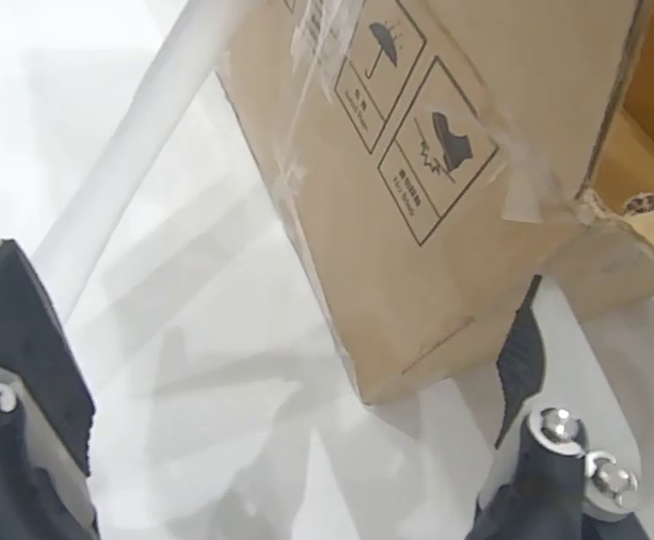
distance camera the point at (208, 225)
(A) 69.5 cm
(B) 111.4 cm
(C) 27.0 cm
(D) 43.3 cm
(C)

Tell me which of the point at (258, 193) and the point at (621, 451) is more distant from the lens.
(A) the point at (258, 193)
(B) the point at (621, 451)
(A)

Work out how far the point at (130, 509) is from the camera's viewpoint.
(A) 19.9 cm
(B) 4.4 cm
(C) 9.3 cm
(A)

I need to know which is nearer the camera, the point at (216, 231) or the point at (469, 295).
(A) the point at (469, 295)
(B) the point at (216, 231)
(A)

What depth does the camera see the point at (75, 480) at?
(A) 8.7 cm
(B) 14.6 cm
(A)

